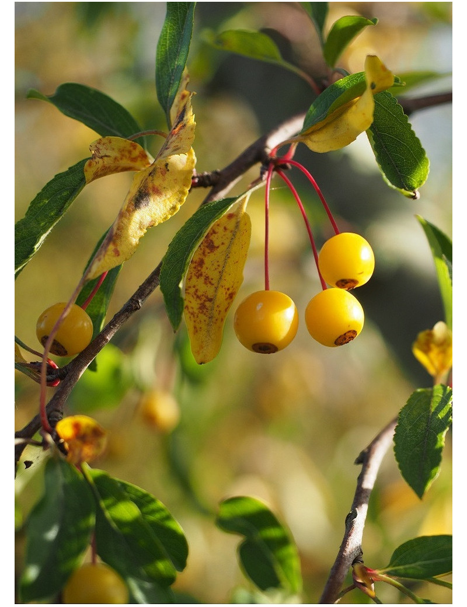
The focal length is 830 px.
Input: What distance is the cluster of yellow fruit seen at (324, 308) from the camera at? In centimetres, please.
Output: 14
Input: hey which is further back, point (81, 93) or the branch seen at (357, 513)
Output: point (81, 93)
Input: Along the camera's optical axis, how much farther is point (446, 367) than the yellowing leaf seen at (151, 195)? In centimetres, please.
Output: 4
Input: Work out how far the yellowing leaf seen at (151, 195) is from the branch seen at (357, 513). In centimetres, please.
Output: 6
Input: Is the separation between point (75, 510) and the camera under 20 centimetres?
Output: yes
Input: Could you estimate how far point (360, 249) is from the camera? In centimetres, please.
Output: 14
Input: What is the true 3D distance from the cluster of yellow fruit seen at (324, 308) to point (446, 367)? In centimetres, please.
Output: 4
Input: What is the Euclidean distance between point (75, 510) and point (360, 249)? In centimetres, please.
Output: 6
